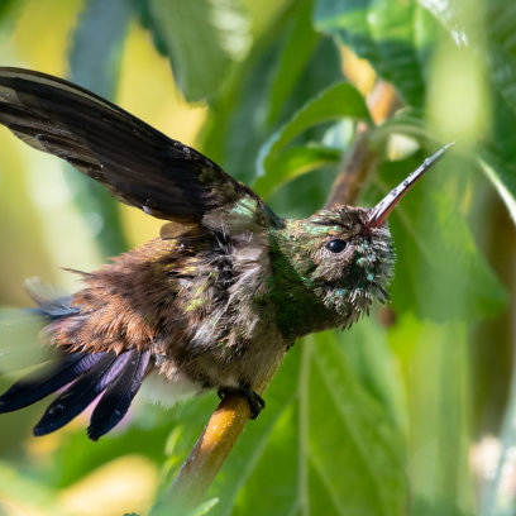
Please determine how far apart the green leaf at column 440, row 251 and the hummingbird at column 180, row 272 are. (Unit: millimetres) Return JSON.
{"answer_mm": 47}
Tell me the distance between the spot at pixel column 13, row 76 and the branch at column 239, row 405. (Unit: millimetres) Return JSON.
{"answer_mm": 66}
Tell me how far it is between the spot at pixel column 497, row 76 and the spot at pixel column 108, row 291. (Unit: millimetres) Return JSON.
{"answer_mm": 79}
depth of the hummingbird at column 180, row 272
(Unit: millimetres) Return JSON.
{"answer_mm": 249}
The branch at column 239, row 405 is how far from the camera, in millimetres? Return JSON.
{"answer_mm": 240}
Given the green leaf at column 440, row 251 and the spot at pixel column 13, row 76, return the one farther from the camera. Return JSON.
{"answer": "green leaf at column 440, row 251"}
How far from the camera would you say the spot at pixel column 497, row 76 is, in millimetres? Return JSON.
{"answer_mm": 250}
